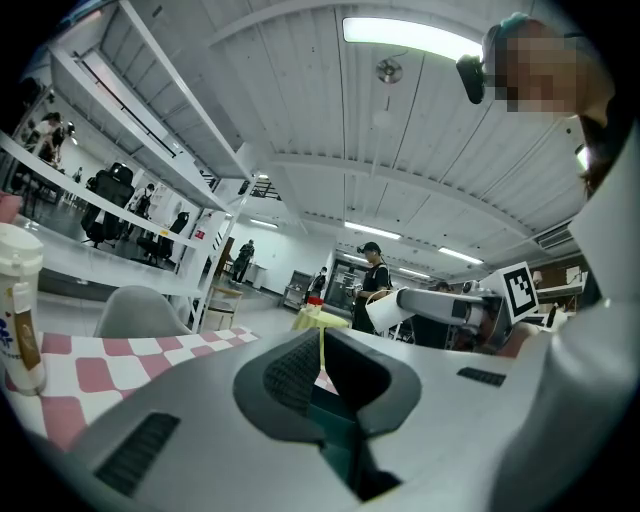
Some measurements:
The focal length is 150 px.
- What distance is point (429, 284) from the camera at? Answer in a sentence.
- The distance between the lens and point (429, 284) is 4.4 meters.
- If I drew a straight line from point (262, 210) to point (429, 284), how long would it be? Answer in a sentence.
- The estimated distance from point (429, 284) to point (262, 210) is 6.1 meters.
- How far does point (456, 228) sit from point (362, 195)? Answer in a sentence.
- Between point (362, 195) and point (456, 228), the distance is 2.1 meters.
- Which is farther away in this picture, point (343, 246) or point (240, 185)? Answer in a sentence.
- Between point (343, 246) and point (240, 185), the more distant from the lens is point (343, 246).
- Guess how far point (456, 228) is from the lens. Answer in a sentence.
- In this image, the depth of point (456, 228) is roughly 2.5 meters.
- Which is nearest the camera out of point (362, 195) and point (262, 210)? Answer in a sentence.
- Comparing point (362, 195) with point (262, 210), the nearer to the camera is point (362, 195).
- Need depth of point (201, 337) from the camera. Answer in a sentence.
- In this image, the depth of point (201, 337) is roughly 0.4 meters.
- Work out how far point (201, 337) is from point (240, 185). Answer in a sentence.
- Taking depth into account, point (201, 337) and point (240, 185) are 2.0 meters apart.
